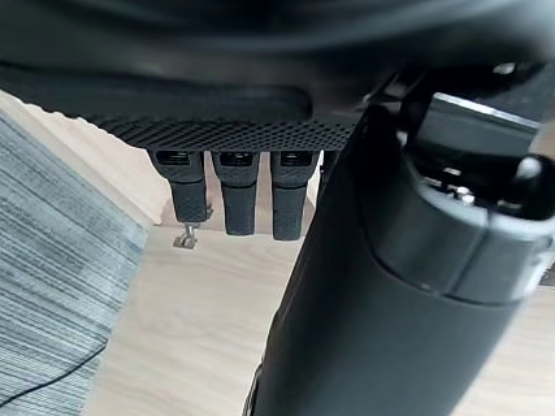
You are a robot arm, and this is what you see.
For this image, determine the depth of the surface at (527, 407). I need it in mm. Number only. 365
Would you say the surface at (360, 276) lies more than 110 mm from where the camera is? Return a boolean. False
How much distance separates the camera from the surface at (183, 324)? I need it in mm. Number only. 615
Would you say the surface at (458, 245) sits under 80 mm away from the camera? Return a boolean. True
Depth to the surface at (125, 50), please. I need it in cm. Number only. 5.1
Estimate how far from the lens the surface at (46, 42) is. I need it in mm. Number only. 51
